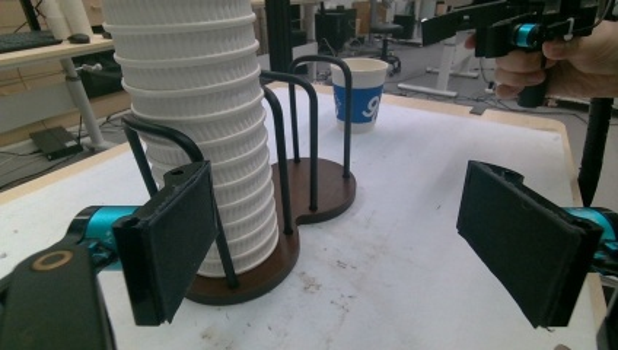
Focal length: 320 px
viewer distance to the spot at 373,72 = 1.3 feet
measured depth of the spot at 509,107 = 7.6 feet
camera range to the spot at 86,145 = 5.9 feet
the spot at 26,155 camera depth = 5.9 feet
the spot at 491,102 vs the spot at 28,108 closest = the spot at 28,108
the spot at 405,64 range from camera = 10.8 feet
